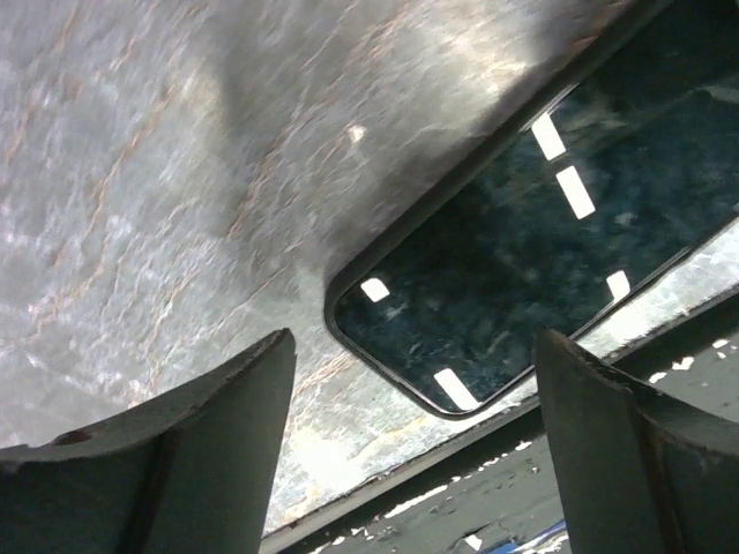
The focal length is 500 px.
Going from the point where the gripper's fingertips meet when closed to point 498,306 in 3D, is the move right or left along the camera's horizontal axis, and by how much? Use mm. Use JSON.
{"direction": "right", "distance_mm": 28}

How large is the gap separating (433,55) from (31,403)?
0.175 meters

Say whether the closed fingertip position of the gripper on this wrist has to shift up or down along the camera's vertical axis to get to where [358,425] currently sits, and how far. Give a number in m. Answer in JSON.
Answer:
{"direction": "down", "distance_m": 0.039}

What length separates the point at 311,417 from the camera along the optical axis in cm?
19.4

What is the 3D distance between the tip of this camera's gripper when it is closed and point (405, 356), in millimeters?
21

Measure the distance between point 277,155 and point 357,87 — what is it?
0.097ft

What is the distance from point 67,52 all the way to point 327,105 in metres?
0.064

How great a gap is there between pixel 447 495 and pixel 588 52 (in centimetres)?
18.6

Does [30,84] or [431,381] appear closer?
[30,84]

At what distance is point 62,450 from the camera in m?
0.067

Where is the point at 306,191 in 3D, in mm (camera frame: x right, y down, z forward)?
(-18, -25, 150)

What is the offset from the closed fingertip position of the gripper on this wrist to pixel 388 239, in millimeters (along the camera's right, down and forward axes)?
(-8, -30, 4)

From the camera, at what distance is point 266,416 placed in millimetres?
124

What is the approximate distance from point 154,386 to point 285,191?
0.087 m

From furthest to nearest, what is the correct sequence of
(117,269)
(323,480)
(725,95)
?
(323,480) > (117,269) > (725,95)

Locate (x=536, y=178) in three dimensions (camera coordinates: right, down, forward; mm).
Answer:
(48, -29, 140)

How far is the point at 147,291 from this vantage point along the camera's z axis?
164 mm

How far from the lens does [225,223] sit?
0.505 feet

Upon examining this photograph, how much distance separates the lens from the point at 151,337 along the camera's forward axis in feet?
0.565

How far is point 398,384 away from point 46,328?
0.375 feet

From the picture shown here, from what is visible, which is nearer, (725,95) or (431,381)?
(725,95)

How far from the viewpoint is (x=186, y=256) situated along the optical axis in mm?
158

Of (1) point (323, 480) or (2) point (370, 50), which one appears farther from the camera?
(1) point (323, 480)

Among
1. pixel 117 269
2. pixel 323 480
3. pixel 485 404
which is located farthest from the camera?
pixel 323 480

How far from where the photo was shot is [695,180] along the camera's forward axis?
0.142 meters

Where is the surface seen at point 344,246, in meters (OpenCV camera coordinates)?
(-0.007, -0.010, 0.160)

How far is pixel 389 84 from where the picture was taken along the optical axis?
0.136 m
